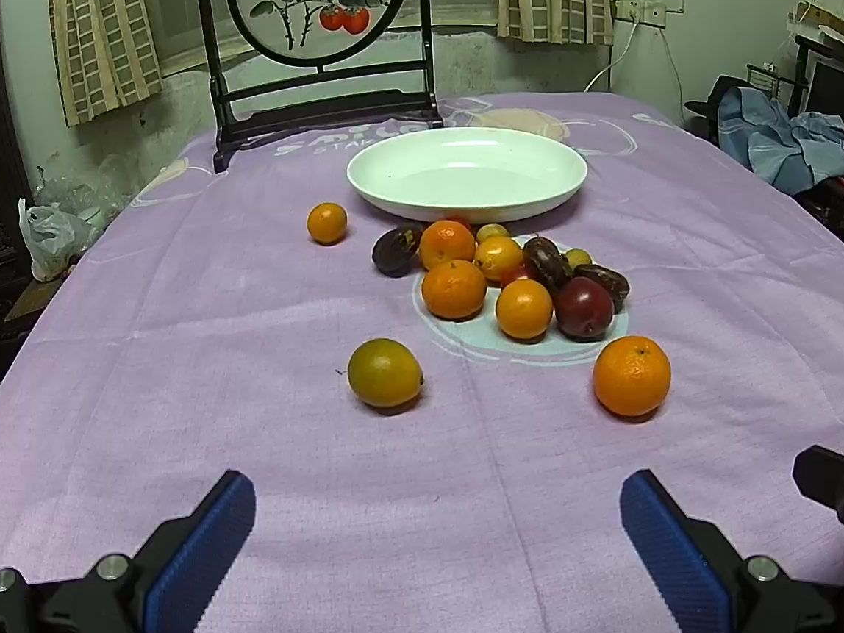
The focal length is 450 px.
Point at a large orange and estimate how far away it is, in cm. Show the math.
Location: (445, 240)
Edges: (419, 248), (472, 237)
Size in the image = sqrt((472 - 419)**2 + (248 - 237)**2) = 54 px
Real size ~ 4.1 cm
Distance from the camera = focal length * real size / size in the image = 450 * 4.1 / 54 = 34.2 cm
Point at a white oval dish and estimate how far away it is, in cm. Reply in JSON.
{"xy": [474, 173], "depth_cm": 49.6}
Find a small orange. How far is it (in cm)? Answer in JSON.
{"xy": [629, 379], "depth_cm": 22.4}
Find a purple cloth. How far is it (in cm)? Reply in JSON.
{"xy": [437, 585], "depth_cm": 17.2}
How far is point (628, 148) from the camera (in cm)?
55.4
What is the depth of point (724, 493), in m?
0.190
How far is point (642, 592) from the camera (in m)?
0.160
